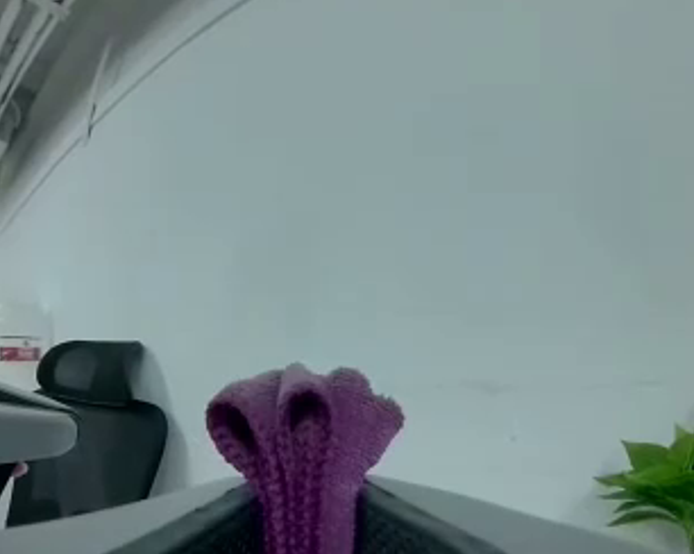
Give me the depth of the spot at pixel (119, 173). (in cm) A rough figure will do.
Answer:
102 cm
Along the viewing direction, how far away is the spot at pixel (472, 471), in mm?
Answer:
397 mm
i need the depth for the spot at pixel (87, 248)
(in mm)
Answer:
1046 mm
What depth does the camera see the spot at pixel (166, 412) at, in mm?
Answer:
687 mm
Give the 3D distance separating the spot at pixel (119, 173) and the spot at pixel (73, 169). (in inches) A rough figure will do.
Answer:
23 in
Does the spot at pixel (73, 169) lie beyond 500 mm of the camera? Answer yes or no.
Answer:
yes
